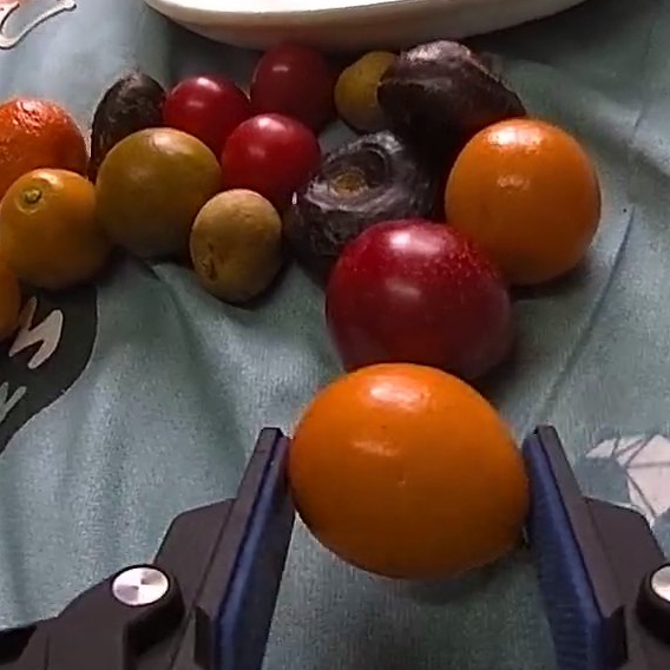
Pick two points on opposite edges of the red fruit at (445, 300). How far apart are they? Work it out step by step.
True size ~ 3.9 cm
Edges: (326, 289), (513, 307)
Apparent size = sqrt((513 - 326)**2 + (307 - 289)**2) = 188 px
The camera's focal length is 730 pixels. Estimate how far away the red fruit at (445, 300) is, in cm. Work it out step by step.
Distance from the camera = focal length * true size / apparent size = 730 * 3.9 / 188 = 15.1 cm
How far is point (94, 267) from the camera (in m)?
0.207
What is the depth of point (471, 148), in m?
0.171
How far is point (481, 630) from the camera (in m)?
0.122
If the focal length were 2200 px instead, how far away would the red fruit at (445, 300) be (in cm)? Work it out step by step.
Distance from the camera = focal length * true size / apparent size = 2200 * 3.9 / 188 = 45.6 cm
